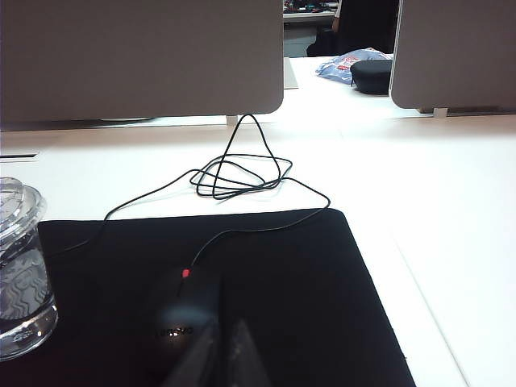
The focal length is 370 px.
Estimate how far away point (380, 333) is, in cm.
27.7
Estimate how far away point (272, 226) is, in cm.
40.4
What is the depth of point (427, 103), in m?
0.700
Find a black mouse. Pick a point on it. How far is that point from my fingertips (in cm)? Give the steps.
Where the fingertips would meet: at (228, 335), depth ≈ 9.6 cm
Black mouse: at (183, 300), depth ≈ 27.2 cm
Ahead = object depth - fingertip depth = 27.2 - 9.6 = 17.6 cm
Right of the fingertips ≈ -5.0 cm
Down from the fingertips ≈ 4.3 cm
Total distance = sqrt(ahead^2 + right^2 + down^2) = sqrt(17.6^2 + (-5.0)^2 + 4.3^2) = 18.8 cm
